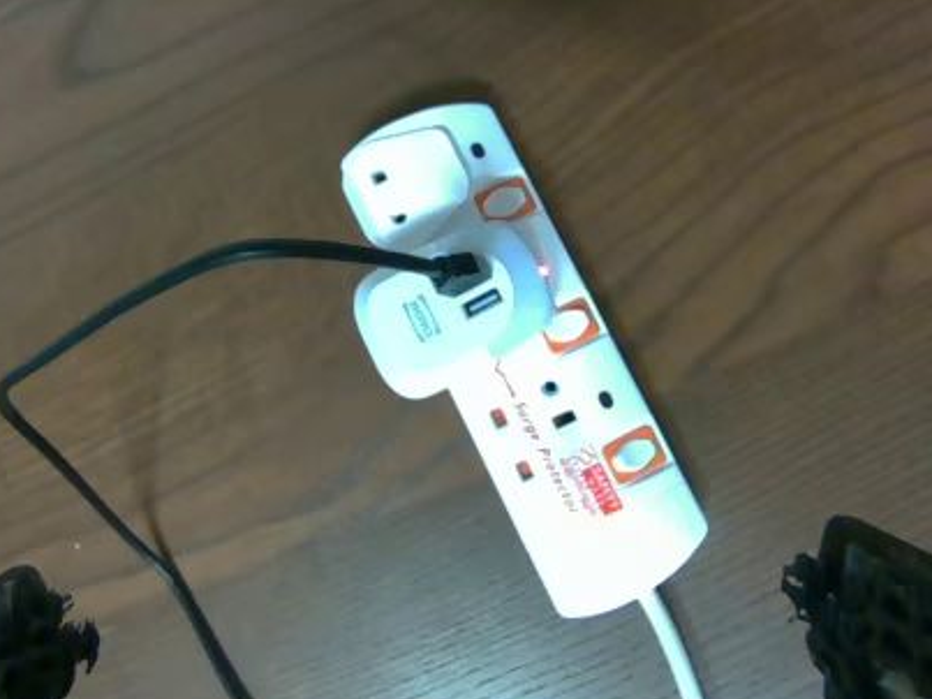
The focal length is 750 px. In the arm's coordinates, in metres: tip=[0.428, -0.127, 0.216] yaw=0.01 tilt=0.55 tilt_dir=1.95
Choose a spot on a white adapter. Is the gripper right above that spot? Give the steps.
White adapter: pixel (503, 343)
Going straight down, the gripper lands at: (522, 465)
Gap right in the image ~ -0.005 m
Gap up in the image ~ 0.045 m
Image right, in the arm's axes = (cos(yaw), sin(yaw)) = (cos(0.01), sin(0.01)) = (1.000, 0.010)
Image up, in the arm's axes = (-sin(yaw), cos(yaw)) = (-0.010, 1.000)
Move = gap right * image right + gap up * image up = -0.005 * (1.000, 0.010) + 0.045 * (-0.010, 1.000) = (-0.005, 0.045) m
New position = tip + move = (0.428, -0.127) + (-0.005, 0.045) = (0.423, -0.082) m
Length of the move = sqrt((-0.005)**2 + 0.045**2) = 0.045 m
Lined up (within 0.02 m)? 0.045 >= 0.02, so no
